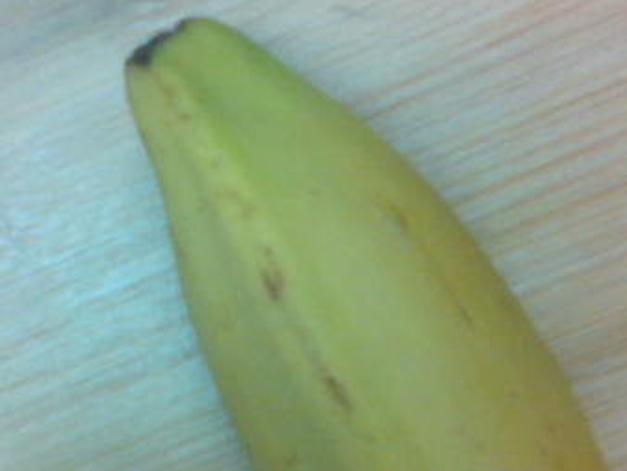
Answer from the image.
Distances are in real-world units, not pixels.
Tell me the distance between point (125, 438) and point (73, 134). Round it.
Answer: around 4 centimeters
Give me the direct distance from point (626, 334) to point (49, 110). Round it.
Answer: around 8 centimeters
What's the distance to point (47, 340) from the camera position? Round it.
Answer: around 15 centimeters
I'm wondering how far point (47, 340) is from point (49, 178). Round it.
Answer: around 2 centimeters
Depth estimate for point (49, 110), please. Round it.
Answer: around 15 centimeters
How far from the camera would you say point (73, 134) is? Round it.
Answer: around 15 centimeters
